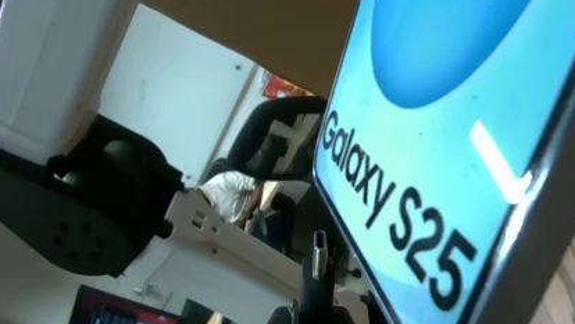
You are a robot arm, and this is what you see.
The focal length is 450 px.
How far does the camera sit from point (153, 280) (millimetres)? Its depth is about 314 mm.
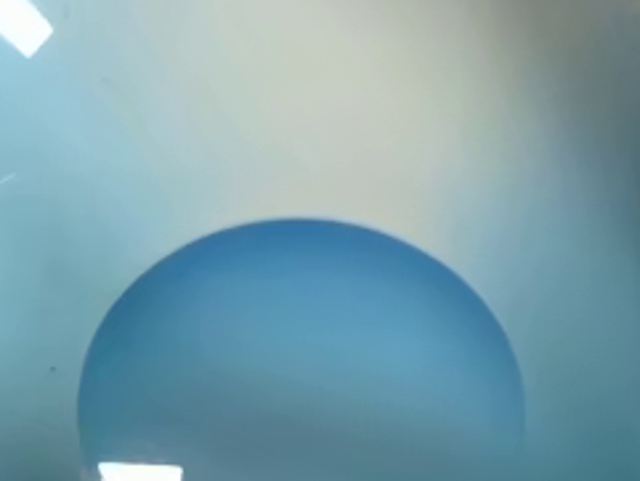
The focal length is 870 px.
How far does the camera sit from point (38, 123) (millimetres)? Its depth is about 69 mm.
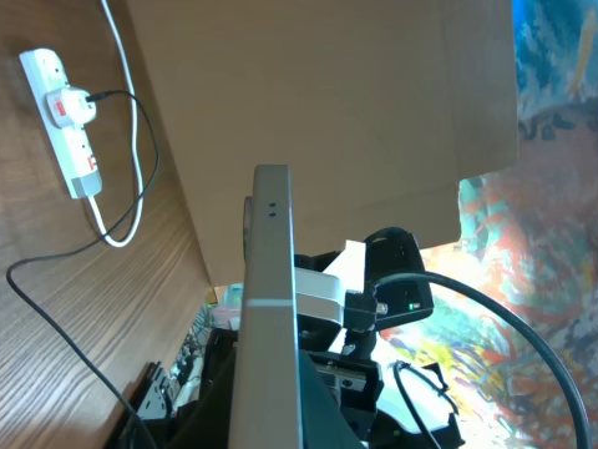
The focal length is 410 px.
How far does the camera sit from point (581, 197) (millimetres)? Its depth is about 2476 mm.
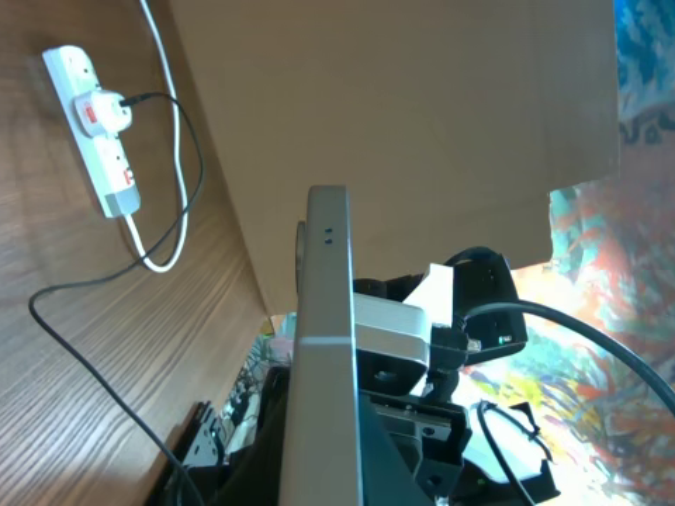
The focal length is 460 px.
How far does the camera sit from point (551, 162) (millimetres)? Its depth is about 907 mm.
